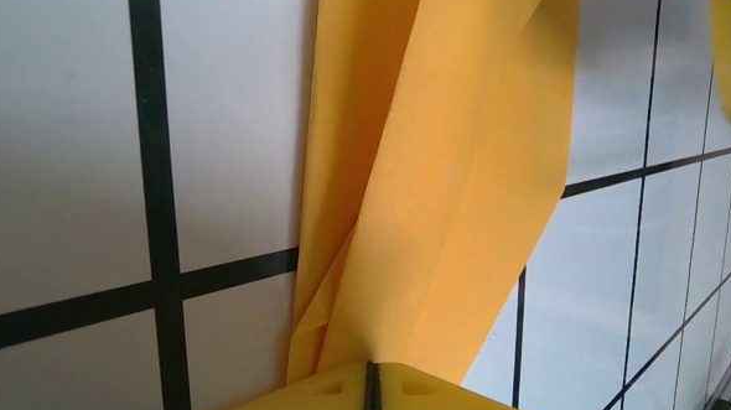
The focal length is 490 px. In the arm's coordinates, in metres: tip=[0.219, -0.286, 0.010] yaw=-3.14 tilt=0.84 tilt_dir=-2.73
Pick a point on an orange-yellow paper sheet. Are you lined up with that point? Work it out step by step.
Orange-yellow paper sheet: pixel (446, 35)
Where the gripper would land, going straight down: (357, 376)
Gap right in the image ~ 0.019 m
Gap up in the image ~ 0.067 m
Image right, in the arm's axes = (cos(yaw), sin(yaw)) = (cos(-3.14), sin(-3.14)) = (-1.000, -0.002)
Image up, in the arm's axes = (-sin(yaw), cos(yaw)) = (0.002, -1.000)
Move = gap right * image right + gap up * image up = 0.019 * (-1.000, -0.002) + 0.067 * (0.002, -1.000) = (-0.019, -0.067) m
Target = tip + move = (0.219, -0.286) + (-0.019, -0.067) = (0.200, -0.353) m
Distance to move = sqrt((-0.019)**2 + (-0.067)**2) = 0.070 m
Lined up (within 0.02 m)? 0.070 >= 0.02, so no
